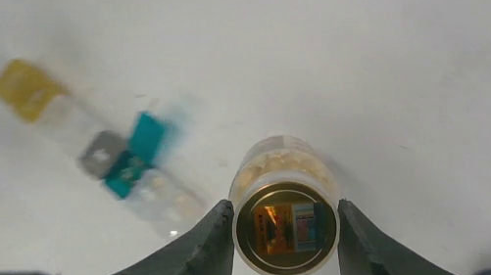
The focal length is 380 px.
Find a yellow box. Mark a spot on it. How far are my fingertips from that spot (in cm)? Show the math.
Where the fingertips would meet: pixel (287, 208), depth ≈ 14.9 cm
Yellow box: pixel (23, 86), depth ≈ 34.8 cm
Ahead = object depth − fingertip depth = 34.8 − 14.9 = 19.9 cm
Right of the fingertips ≈ -24.6 cm
Down from the fingertips ≈ -8.8 cm
Straight-line distance = √(ahead² + right² + down²) = √(19.9² + (-24.6)² + (-8.8)²) = 32.8 cm
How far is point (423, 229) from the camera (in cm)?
31.6
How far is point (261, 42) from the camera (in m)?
0.349
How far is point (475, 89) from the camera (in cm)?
32.1
